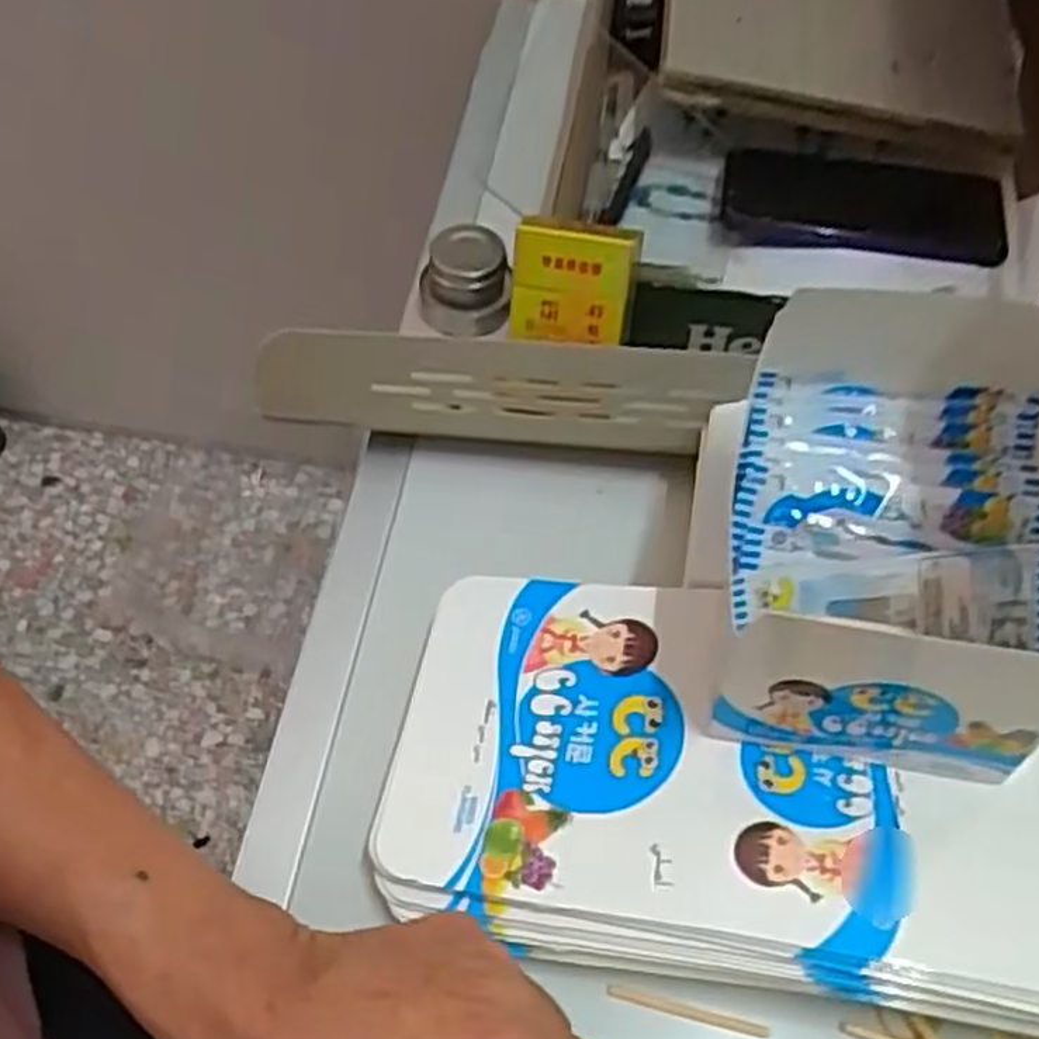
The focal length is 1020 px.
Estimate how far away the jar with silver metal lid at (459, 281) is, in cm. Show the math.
Endpoints: (464, 223), (464, 337)
Physical size: about 6.1 cm
Size in the image = 337 - 223 = 114 px
Depth = focal length * physical size / size in the image = 1020 * 6.1 / 114 = 54.6 cm
